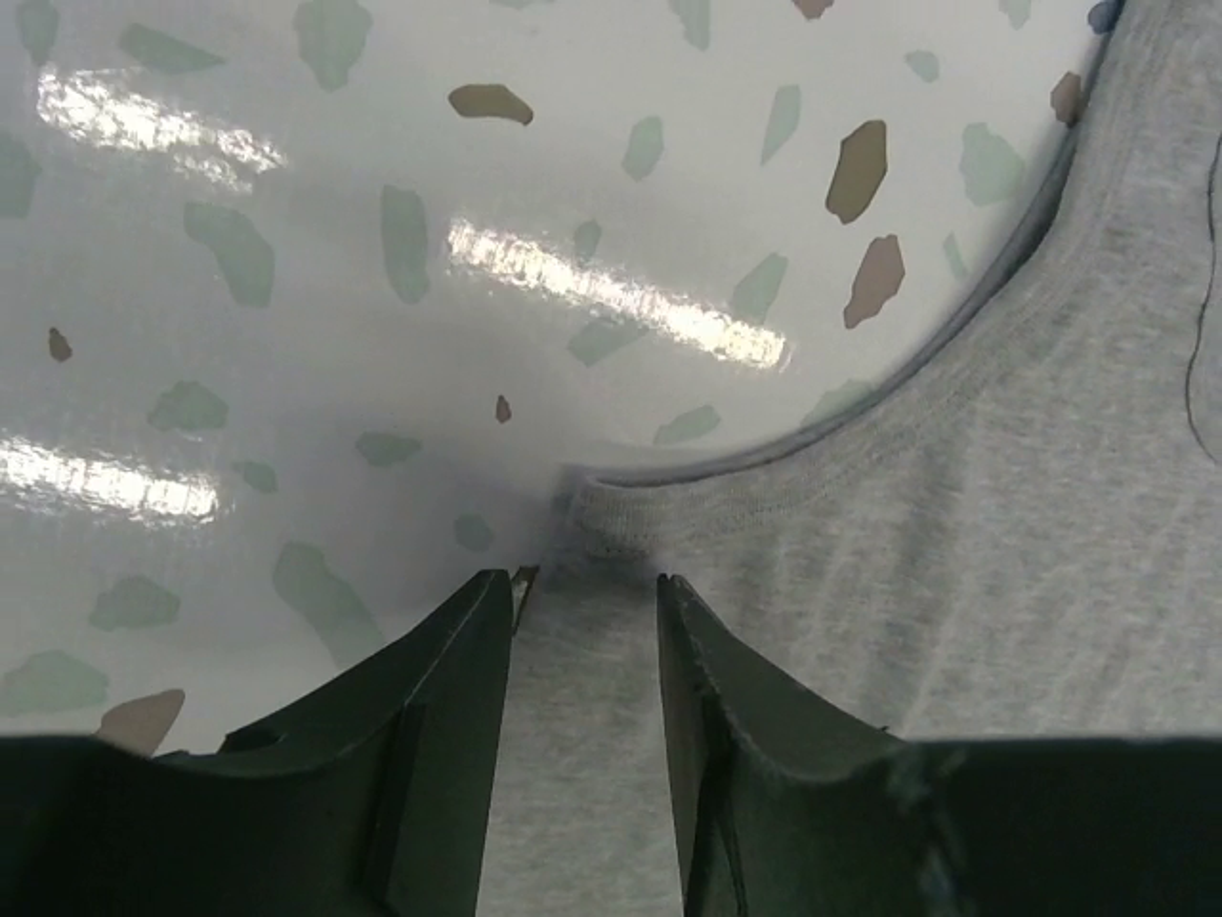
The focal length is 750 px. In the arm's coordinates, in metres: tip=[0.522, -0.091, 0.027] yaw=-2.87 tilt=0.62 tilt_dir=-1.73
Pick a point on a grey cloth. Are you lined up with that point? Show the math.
Grey cloth: at (982, 554)
Spot straight below the gripper: (569, 566)
Gap right in the image ≈ 0.110 m
Gap up in the image ≈ -0.010 m
Image right, in the arm's axes = (cos(yaw), sin(yaw)) = (cos(-2.87), sin(-2.87)) = (-0.963, -0.268)
Image up, in the arm's axes = (-sin(yaw), cos(yaw)) = (0.268, -0.963)
Move = gap right × image right + gap up × image up = 0.110 × (-0.963, -0.268) + (-0.010) × (0.268, -0.963) = (-0.109, -0.020) m
Goal = tip + move = (0.522, -0.091) + (-0.109, -0.020) = (0.413, -0.111) m
Length of the move = √((-0.109)² + (-0.020)²) = 0.111 m
Lined up (within 0.02 m)? 0.111 ≥ 0.02, so no
